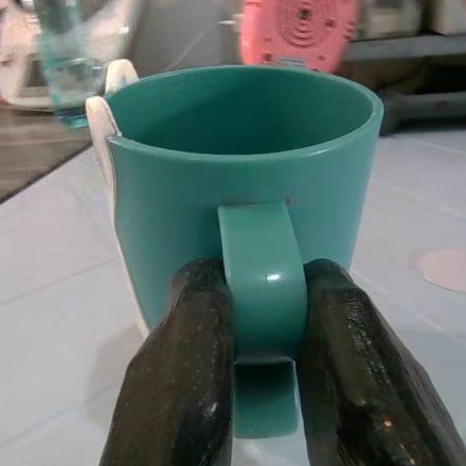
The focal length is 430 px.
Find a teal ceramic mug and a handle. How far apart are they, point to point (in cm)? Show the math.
Teal ceramic mug: pixel (238, 164), depth ≈ 9.0 cm
Handle: pixel (262, 258), depth ≈ 8.2 cm
Difference across the image ≈ 2.0 cm
Depth difference = 9.0 − 8.2 = 0.8 cm
Straight-line distance = √(difference across the image² + depth difference²) = √(2.0² + 0.8²) = 2.2 cm
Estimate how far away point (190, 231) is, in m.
0.103
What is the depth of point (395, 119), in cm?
44.6
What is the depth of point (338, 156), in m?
0.098
